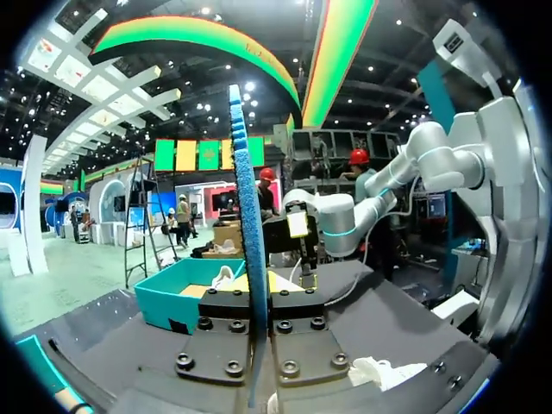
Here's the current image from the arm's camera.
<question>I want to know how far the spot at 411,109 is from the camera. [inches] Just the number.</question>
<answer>183.2</answer>
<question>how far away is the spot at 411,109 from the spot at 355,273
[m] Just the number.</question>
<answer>7.518</answer>
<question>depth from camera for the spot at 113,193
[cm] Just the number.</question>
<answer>455.0</answer>
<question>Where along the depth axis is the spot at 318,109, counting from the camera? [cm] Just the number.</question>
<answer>514.5</answer>
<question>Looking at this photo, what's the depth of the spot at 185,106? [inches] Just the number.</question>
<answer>216.7</answer>
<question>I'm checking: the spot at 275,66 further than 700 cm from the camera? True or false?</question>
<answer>False.</answer>
